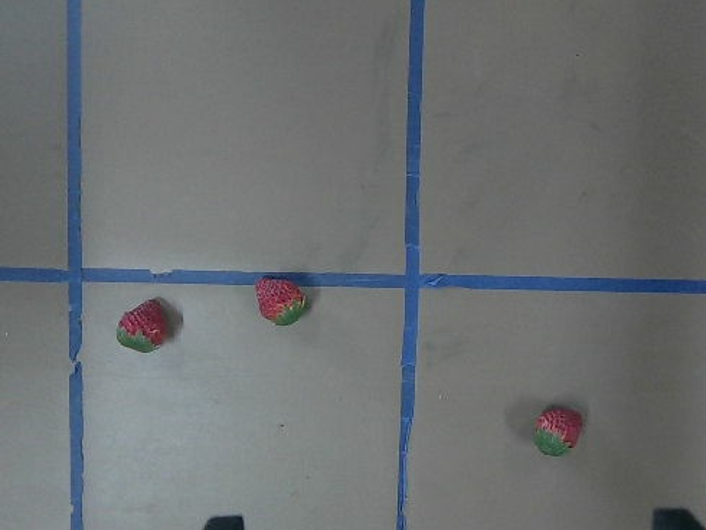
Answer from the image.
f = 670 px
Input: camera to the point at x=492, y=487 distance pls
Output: about 48.8 cm
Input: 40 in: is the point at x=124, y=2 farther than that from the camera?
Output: no
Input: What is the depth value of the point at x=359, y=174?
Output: about 48.3 cm
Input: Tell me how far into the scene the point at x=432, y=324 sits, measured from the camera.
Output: about 48.5 cm
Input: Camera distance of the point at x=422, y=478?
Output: about 49.0 cm
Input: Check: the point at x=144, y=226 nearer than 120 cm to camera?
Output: yes
